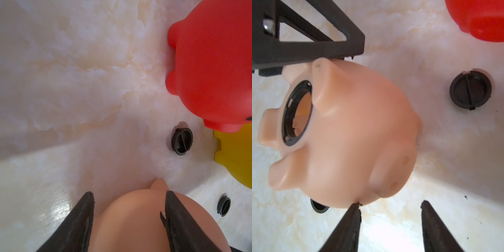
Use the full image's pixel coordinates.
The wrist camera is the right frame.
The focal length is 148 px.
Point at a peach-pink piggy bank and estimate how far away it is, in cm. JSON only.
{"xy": [355, 136], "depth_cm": 8.2}
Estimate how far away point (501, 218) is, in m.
0.12
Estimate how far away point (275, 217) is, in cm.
22.8
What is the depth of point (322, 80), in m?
0.07
